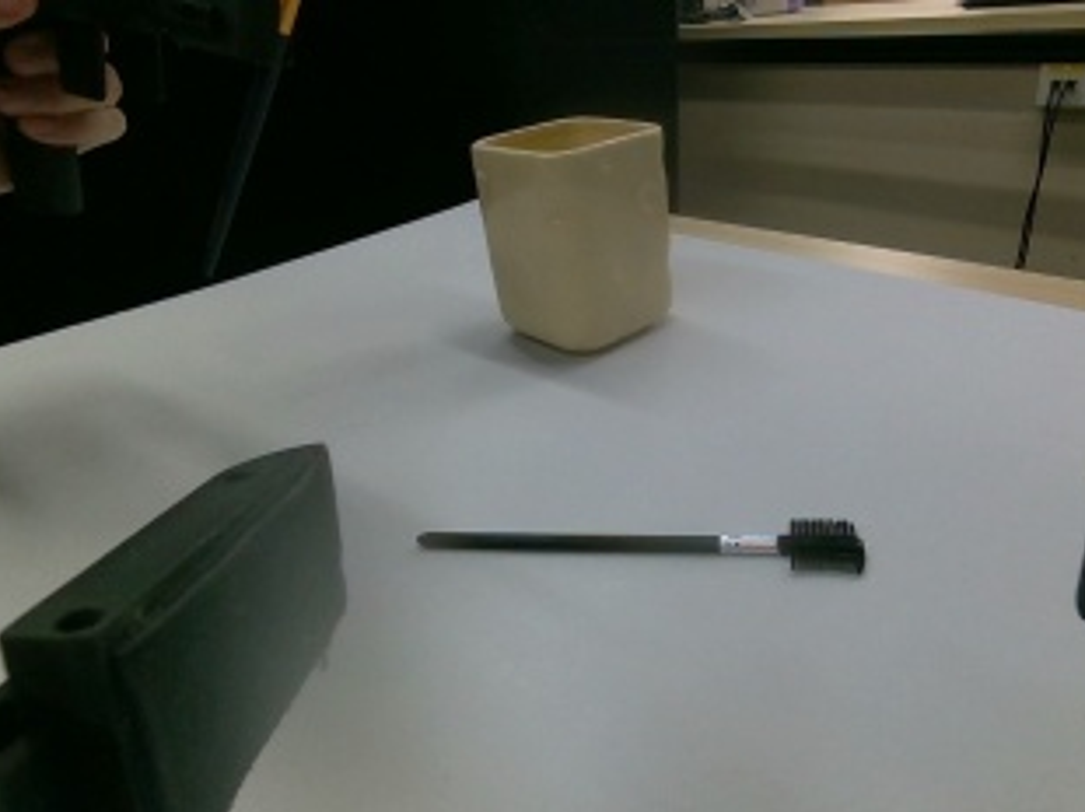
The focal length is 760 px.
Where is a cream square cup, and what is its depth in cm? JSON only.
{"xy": [572, 173], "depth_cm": 36.5}
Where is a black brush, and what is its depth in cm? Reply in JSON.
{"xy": [824, 547], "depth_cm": 26.3}
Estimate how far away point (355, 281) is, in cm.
57.1
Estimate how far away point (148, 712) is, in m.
0.05
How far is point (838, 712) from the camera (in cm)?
21.0
